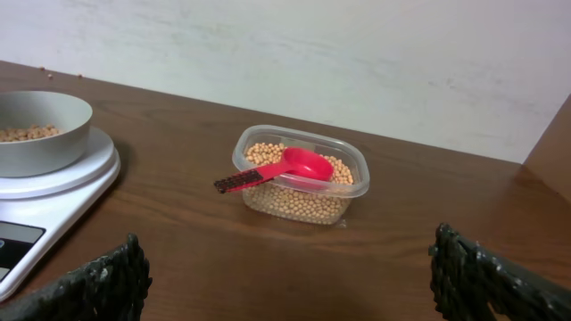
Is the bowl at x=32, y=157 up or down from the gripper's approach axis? down
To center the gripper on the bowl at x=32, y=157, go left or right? left
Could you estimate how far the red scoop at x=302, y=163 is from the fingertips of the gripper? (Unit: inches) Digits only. 10.2
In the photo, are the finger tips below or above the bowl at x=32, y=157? below
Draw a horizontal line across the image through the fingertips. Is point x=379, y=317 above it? no
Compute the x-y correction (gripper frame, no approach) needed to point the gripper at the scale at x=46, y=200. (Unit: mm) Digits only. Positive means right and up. -227, -79
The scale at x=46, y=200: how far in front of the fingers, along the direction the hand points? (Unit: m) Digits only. 0.160
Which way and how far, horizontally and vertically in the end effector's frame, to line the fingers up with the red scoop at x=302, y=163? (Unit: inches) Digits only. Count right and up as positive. 0.8, -3.1
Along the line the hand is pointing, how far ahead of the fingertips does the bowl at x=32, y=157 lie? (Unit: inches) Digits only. 6.4
